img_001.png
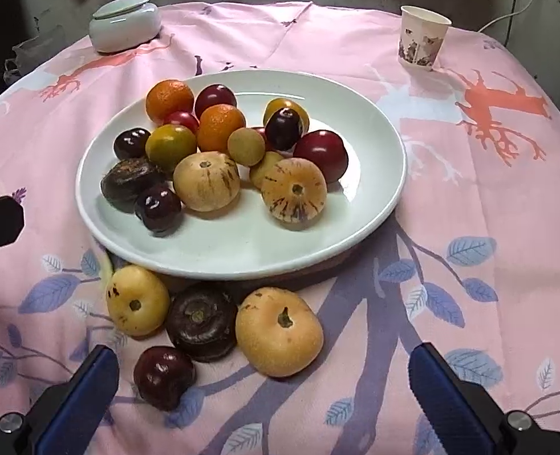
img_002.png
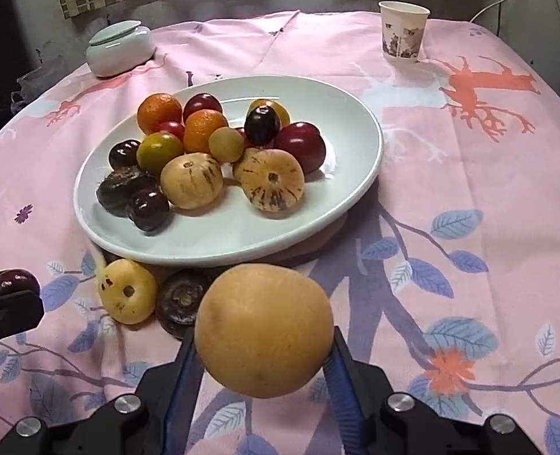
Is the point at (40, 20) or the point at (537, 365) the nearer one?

the point at (537, 365)

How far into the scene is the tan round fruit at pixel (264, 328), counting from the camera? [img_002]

about 8.9 centimeters

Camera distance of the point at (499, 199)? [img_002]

about 23.5 centimeters

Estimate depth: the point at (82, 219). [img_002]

about 22.4 centimeters

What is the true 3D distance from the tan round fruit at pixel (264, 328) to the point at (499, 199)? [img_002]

about 23.4 centimeters

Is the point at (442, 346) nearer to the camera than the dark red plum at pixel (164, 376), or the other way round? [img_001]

the dark red plum at pixel (164, 376)

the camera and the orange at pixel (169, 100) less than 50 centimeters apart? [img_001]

yes

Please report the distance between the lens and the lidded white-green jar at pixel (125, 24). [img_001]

about 49.6 centimeters

